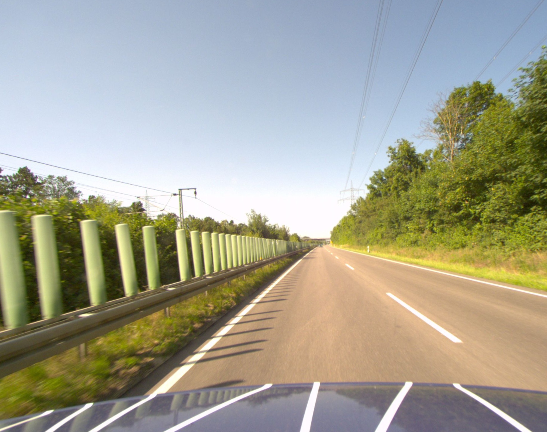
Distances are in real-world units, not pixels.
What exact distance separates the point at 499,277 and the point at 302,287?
7.59 metres

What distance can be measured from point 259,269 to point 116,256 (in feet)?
28.3

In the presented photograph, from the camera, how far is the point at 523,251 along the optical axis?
11159 mm

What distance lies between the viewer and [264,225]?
95.7ft

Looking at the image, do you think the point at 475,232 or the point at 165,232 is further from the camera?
the point at 475,232

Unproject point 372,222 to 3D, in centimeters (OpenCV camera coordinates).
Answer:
(1833, 116, 4769)

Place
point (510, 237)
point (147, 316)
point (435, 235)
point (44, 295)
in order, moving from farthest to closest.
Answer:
point (435, 235)
point (510, 237)
point (147, 316)
point (44, 295)

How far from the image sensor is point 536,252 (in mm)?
10562

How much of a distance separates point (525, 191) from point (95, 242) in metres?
17.2

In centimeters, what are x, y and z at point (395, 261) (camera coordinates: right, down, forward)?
(961, 352, 1986)

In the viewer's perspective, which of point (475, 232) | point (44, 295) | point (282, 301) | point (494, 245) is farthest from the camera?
point (475, 232)

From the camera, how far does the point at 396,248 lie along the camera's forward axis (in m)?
30.4

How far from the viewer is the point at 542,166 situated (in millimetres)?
10621

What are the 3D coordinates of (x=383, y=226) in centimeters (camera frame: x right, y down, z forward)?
(1779, 168, 4132)

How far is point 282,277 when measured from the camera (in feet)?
45.5

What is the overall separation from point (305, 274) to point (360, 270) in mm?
3144

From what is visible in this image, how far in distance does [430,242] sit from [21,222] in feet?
80.9

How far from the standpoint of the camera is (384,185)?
130 ft

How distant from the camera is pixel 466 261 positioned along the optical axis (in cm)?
1381

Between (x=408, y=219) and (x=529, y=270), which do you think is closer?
(x=529, y=270)

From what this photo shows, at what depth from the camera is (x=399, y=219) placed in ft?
102

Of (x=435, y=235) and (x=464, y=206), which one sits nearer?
(x=464, y=206)

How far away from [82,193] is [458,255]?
48.9m
